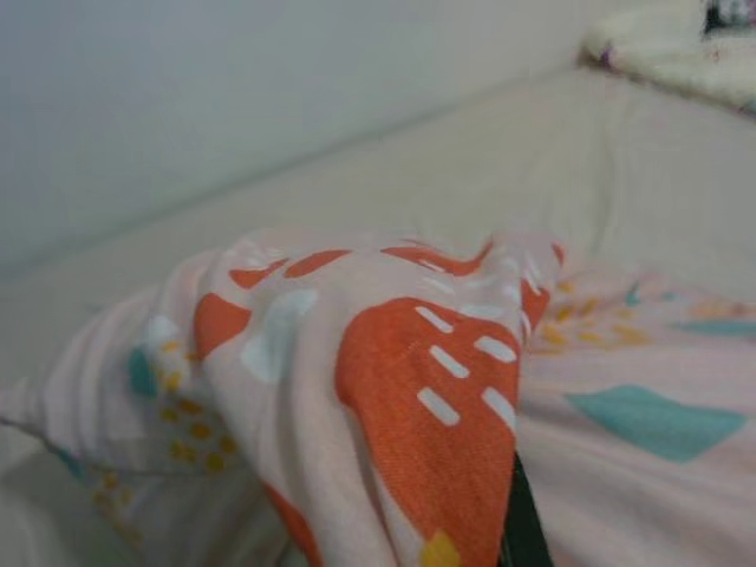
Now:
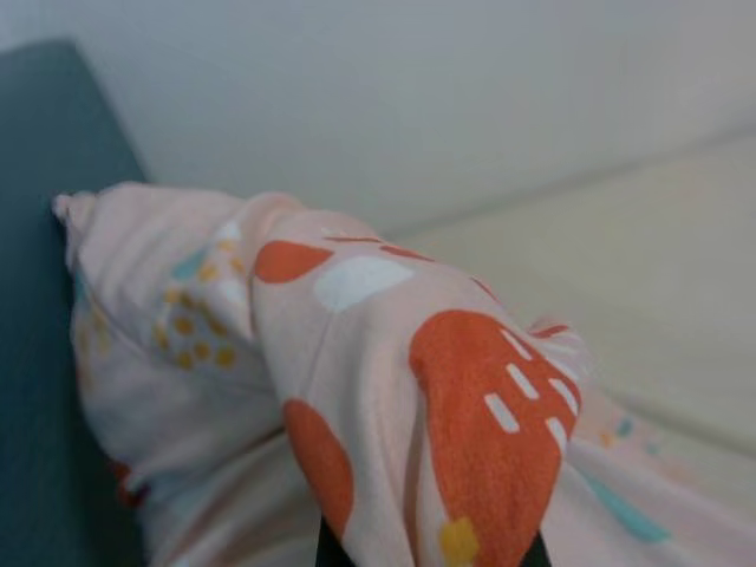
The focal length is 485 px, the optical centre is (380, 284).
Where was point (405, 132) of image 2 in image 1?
[148, 74]
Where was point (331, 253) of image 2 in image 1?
moved
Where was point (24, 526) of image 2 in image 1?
out of view
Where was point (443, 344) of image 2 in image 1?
moved
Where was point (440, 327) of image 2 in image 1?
moved
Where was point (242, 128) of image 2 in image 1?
out of view
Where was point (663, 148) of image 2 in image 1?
[474, 97]
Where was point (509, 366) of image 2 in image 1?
on the gripper
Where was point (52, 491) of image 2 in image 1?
out of view
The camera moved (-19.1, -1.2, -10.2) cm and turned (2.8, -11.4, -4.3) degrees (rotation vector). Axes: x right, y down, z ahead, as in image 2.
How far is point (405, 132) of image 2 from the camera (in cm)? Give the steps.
Match in image 1: (148, 74)
Lens distortion: small
Without the rotation = (148, 74) rotated by (-2.8, 11.4, 4.3) degrees = (274, 103)
Disparity in x = 274 - 405 = -131 px
Pixels from centre = 274 - 380 = -106 px
Depth = (focal length * move right - pixels from centre * move ahead) / disparity = (485 * (-19.1) - (-106) * (-10.2)) / (-131) = (-9263.5 - 1081.2) / (-131) = -10344.7 / (-131) = 79.0 cm
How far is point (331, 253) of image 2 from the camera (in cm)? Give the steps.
Match in image 1: it moved, so can't triangulate
Depth: about 12.8 cm
